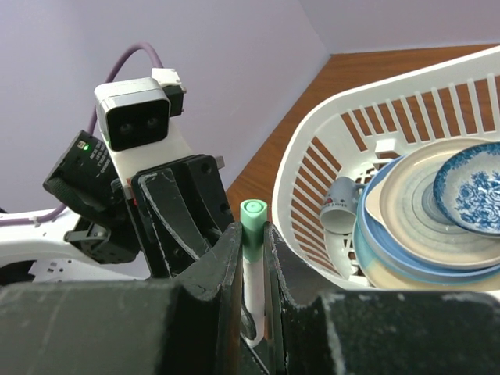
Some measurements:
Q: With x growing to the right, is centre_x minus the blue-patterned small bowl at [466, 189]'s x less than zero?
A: yes
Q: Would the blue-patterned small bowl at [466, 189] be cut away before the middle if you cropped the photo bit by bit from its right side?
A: yes
